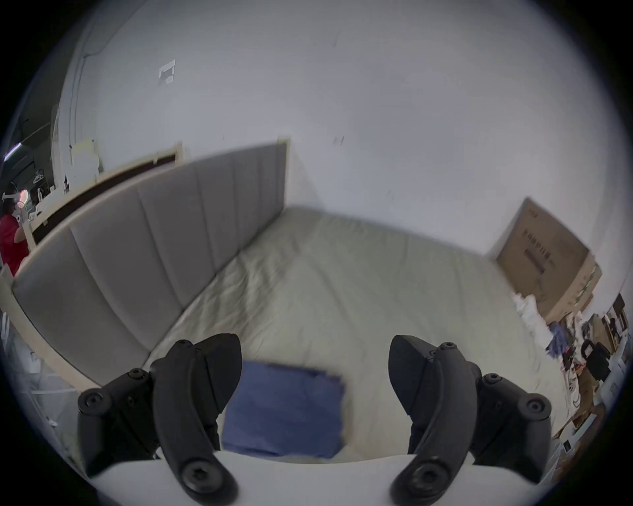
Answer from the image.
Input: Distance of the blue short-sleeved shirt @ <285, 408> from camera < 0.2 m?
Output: no
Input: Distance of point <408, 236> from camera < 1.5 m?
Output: yes
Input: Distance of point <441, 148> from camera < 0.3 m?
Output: no
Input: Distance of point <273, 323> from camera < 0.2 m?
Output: no
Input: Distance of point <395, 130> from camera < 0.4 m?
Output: no
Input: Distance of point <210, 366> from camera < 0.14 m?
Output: yes
